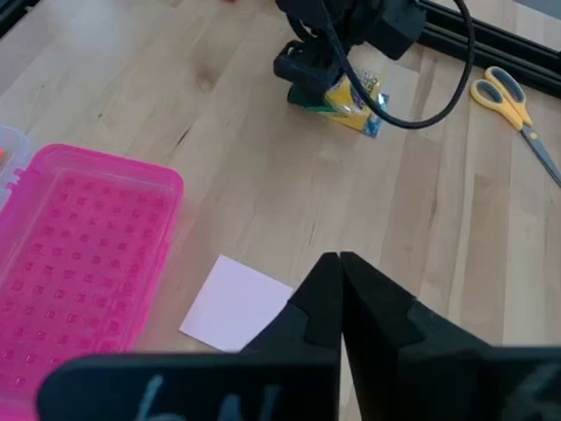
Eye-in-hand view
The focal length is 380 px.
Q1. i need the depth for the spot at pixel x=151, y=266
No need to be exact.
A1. 34 cm.

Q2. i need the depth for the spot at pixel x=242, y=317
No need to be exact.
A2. 34 cm.

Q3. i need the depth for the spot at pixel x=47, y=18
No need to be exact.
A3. 46 cm.

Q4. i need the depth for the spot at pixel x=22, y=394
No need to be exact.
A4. 29 cm.

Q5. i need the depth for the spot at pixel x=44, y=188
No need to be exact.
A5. 36 cm.

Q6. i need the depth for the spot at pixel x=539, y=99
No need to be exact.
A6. 52 cm.

